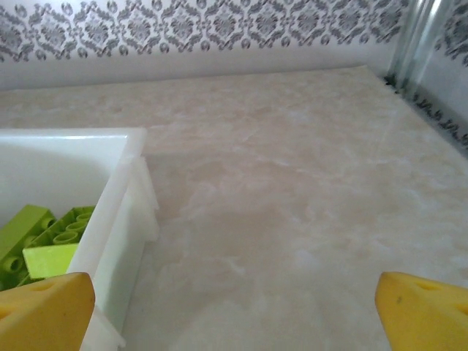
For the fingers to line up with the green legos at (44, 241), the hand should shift 11.6 cm left.
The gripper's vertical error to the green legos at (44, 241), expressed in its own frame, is 3.7 cm down.
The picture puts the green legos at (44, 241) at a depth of 17.3 cm.
